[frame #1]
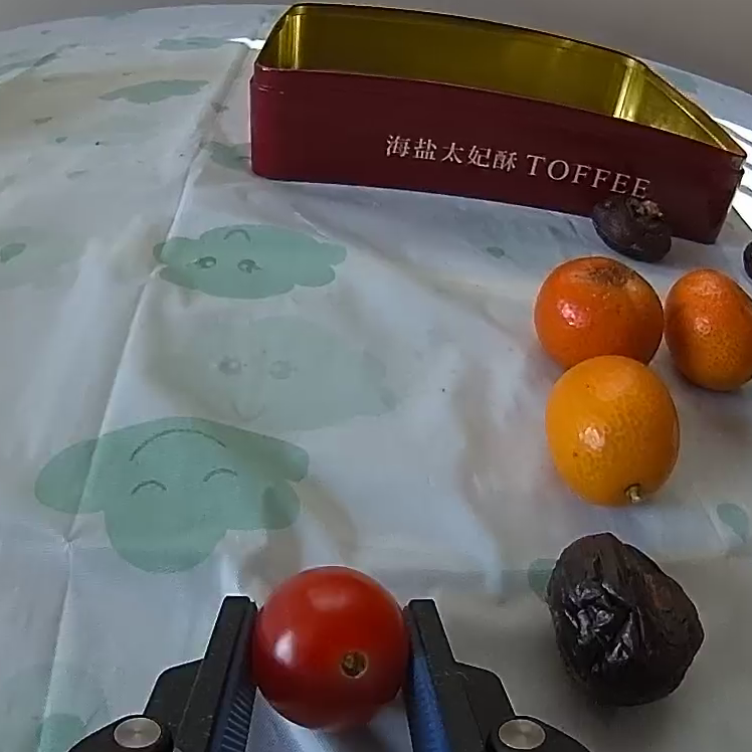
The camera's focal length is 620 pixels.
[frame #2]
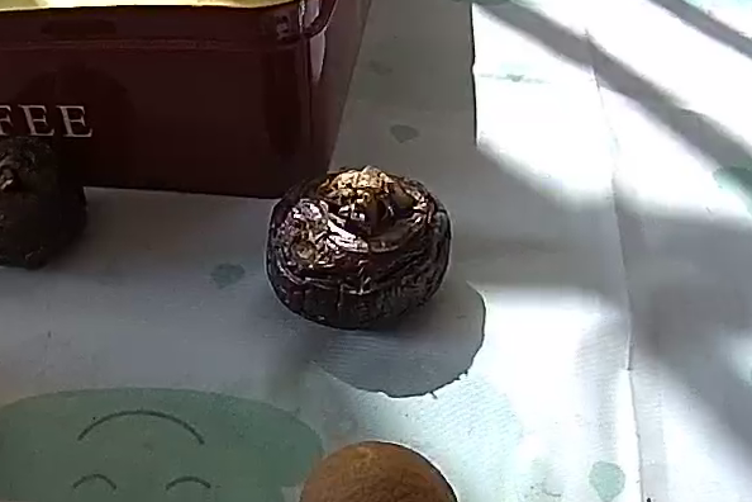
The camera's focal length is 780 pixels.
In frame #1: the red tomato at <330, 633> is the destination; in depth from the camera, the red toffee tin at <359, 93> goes closer
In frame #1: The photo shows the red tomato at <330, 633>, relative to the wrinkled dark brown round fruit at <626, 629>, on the left.
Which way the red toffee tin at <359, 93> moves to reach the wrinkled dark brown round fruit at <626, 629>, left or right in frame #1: right.
